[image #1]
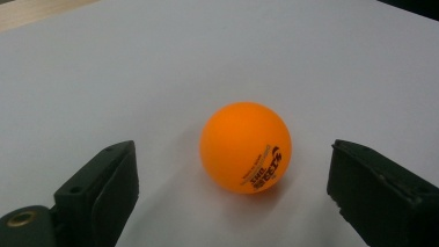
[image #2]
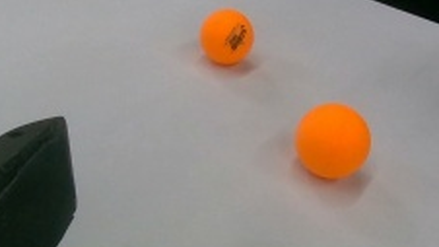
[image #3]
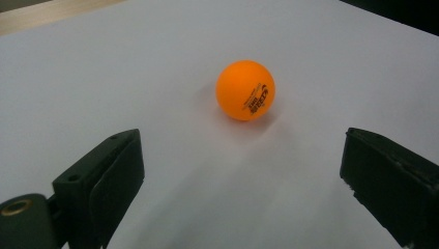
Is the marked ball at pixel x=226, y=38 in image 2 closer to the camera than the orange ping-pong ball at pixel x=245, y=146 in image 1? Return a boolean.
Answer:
False
